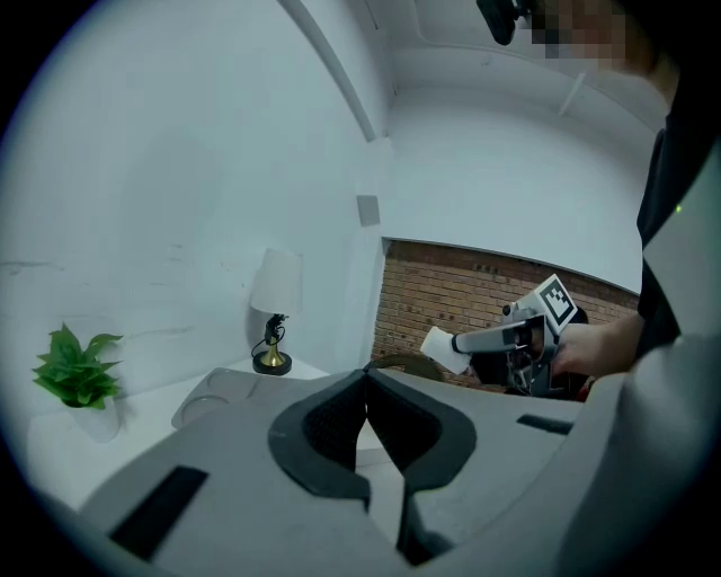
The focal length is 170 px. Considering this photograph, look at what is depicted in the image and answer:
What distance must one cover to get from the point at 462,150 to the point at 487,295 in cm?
115.7

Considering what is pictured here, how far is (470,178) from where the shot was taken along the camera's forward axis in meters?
1.003

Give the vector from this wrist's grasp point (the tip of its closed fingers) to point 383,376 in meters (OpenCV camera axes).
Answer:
(0.005, 0.001, -0.014)

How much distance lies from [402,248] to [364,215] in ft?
1.354

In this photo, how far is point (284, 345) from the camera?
2.294ft

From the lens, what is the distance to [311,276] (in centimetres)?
80.9

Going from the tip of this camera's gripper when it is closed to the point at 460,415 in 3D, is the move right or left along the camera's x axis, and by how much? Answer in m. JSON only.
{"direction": "right", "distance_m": 0.027}

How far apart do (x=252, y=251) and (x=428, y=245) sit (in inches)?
47.45

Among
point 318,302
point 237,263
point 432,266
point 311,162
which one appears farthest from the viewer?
point 432,266

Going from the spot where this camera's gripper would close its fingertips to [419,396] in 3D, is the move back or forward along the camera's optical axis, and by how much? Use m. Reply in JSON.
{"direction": "back", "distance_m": 0.042}

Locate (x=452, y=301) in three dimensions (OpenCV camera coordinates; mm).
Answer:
(697, 107, 1223)

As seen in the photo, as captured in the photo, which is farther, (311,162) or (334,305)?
(334,305)

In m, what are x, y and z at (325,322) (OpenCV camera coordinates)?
(-0.221, 0.211, 0.995)

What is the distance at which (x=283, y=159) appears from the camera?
1.646 feet

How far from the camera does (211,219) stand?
344 mm

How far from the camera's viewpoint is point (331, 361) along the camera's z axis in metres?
1.154

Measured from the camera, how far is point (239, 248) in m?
0.445

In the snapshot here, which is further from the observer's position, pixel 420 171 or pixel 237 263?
pixel 420 171

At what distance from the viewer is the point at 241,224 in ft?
1.423

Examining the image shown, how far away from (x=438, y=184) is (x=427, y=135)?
499 mm

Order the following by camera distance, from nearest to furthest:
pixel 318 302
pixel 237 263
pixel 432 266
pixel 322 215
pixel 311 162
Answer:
pixel 237 263, pixel 311 162, pixel 322 215, pixel 318 302, pixel 432 266

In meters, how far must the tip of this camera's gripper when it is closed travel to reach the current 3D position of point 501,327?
0.184

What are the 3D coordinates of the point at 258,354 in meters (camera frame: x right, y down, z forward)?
(-0.357, 0.231, 0.515)

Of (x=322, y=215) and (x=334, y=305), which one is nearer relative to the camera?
(x=322, y=215)

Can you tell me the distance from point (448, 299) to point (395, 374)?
130.6 centimetres

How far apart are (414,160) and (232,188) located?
1.296 meters

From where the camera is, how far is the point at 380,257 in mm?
1290
